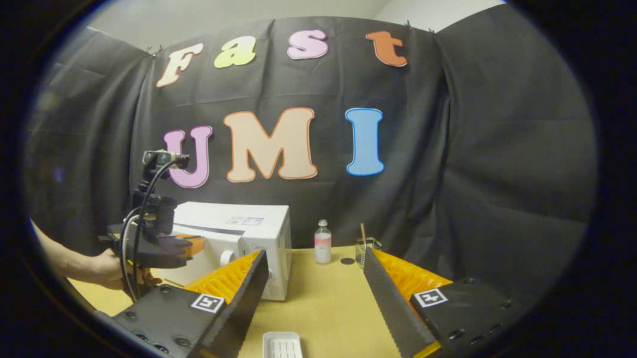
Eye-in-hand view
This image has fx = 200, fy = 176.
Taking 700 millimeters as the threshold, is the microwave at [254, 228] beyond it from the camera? no
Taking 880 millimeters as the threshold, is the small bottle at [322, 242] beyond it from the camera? no
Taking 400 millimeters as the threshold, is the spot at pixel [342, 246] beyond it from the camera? yes
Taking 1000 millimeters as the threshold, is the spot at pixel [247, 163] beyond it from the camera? no
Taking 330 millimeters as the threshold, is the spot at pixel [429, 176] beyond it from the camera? yes
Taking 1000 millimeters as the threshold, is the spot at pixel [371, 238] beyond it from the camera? no
